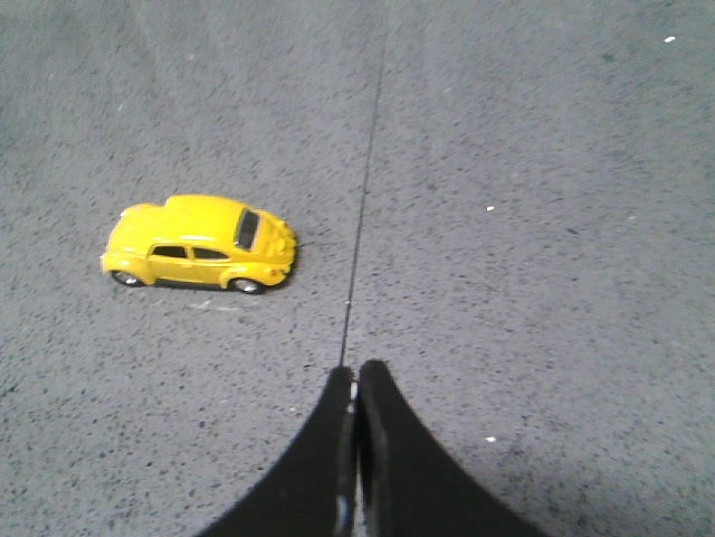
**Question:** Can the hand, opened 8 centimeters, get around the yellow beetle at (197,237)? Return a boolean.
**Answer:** True

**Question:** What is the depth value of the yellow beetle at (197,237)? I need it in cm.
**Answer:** 28.8 centimeters

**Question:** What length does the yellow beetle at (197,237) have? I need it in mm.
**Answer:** 103 millimeters

